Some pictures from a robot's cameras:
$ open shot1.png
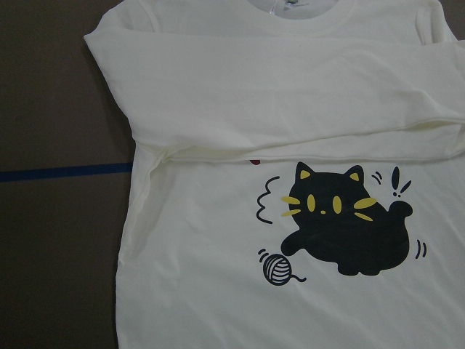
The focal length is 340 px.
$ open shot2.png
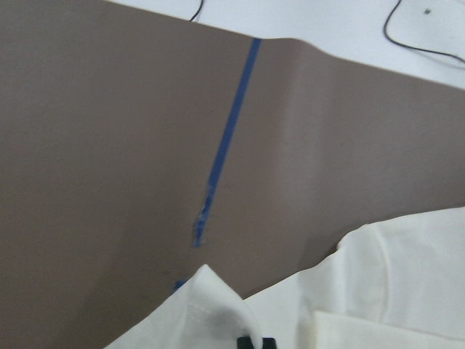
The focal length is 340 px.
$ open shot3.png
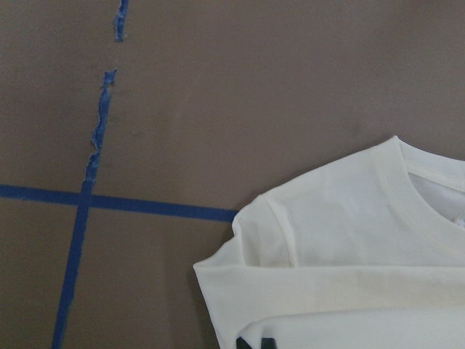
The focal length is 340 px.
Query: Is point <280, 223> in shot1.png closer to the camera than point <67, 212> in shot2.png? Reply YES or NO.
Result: NO
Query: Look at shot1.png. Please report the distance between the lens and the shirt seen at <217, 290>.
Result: 33.2 cm
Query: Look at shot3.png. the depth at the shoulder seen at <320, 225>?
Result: 27.6 cm
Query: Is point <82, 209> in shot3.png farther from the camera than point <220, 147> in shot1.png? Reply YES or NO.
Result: NO
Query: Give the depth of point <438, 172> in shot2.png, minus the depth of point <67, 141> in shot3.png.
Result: 7.2 cm
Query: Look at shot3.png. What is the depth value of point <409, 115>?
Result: 30.7 cm
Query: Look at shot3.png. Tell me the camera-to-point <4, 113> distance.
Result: 28.8 cm
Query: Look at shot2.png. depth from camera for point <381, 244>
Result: 32.1 cm
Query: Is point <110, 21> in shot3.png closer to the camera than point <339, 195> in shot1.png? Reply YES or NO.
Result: YES
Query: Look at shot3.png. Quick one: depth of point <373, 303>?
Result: 25.7 cm
